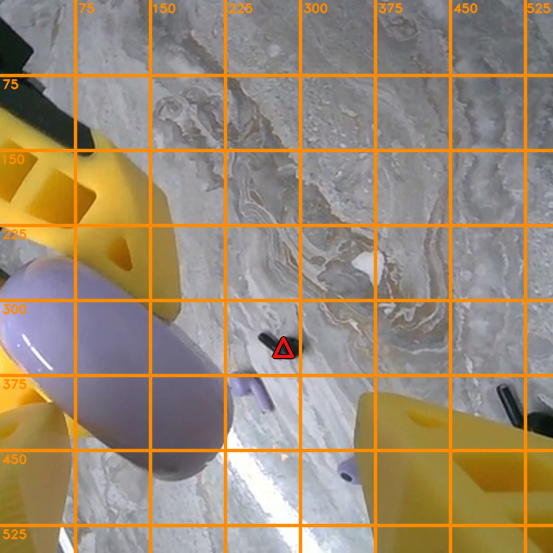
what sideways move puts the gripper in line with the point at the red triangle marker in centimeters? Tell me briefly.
4.7 cm to the right, approximately.
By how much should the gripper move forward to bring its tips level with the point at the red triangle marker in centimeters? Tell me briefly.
I'd say 20.6 cm.
